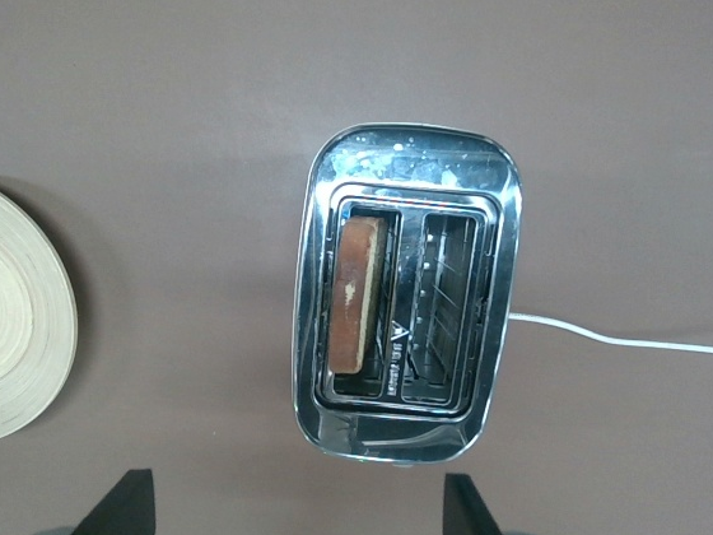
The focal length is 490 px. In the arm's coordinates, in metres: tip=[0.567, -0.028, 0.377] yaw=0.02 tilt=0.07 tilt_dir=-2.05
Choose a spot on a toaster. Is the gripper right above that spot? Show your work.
Toaster: at (404, 170)
Going straight down, the gripper lands at: (326, 350)
Offset right in the image ≈ 0.053 m
Offset up in the image ≈ 0.119 m
Image right, in the arm's axes = (cos(yaw), sin(yaw)) = (cos(0.02), sin(0.02)) = (1.000, 0.020)
Image up, in the arm's axes = (-sin(yaw), cos(yaw)) = (-0.020, 1.000)
Move = offset right × image right + offset up × image up = 0.053 × (1.000, 0.020) + 0.119 × (-0.020, 1.000) = (0.051, 0.120) m
New position = tip + move = (0.567, -0.028) + (0.051, 0.120) = (0.618, 0.092) m
Length of the move = √(0.051² + 0.120²) = 0.130 m
Lined up (within 0.02 m)? 0.130 ≥ 0.02, so no
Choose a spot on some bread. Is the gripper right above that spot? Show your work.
Bread: at (358, 297)
Going straight down, the gripper lands at: (326, 350)
Offset right in the image ≈ 0.022 m
Offset up in the image ≈ 0.039 m
Image right, in the arm's axes = (cos(yaw), sin(yaw)) = (cos(0.02), sin(0.02)) = (1.000, 0.020)
Image up, in the arm's axes = (-sin(yaw), cos(yaw)) = (-0.020, 1.000)
Move = offset right × image right + offset up × image up = 0.022 × (1.000, 0.020) + 0.039 × (-0.020, 1.000) = (0.021, 0.039) m
New position = tip + move = (0.567, -0.028) + (0.021, 0.039) = (0.588, 0.011) m
Length of the move = √(0.021² + 0.039²) = 0.044 m
Lined up (within 0.02 m)? 0.044 ≥ 0.02, so no
